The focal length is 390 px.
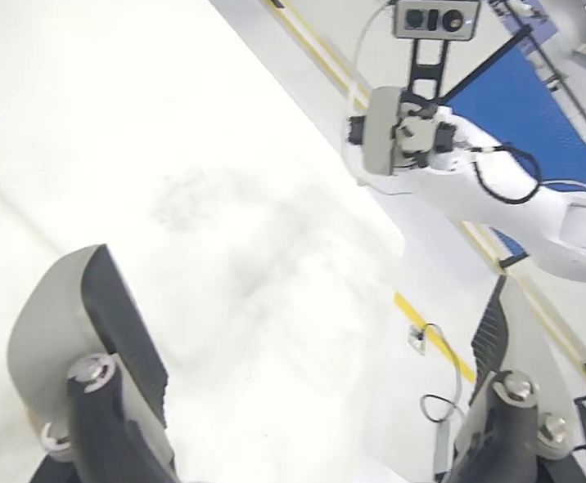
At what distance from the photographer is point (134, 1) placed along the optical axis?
0.54m

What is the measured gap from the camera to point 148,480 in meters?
0.07

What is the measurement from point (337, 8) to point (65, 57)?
295.6cm

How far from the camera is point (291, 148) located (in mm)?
624

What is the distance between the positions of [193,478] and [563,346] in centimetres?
436.2

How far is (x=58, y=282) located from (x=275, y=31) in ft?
9.91

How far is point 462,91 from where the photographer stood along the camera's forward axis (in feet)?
9.42

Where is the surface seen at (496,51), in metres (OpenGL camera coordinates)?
(1.402, 1.314, -2.651)

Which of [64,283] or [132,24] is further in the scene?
[132,24]

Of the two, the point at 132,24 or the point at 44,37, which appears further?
the point at 132,24

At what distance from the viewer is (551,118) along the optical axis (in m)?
2.74

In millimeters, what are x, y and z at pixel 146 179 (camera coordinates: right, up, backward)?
(-142, 60, -393)

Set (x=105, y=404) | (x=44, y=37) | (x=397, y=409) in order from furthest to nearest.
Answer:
(x=397, y=409)
(x=44, y=37)
(x=105, y=404)

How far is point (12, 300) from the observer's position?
26.3 centimetres

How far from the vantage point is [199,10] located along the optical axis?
2.117 feet

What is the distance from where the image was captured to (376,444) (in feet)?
4.51

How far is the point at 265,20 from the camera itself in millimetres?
2725

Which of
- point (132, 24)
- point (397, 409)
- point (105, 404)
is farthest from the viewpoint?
point (397, 409)

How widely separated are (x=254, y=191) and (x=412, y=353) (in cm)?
160.0

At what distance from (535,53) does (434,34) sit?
9.898ft

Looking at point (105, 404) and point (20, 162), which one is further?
point (20, 162)

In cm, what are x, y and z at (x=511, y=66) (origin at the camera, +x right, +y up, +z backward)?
(152.3, 122.9, -267.4)

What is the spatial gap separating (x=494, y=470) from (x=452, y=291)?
2731mm
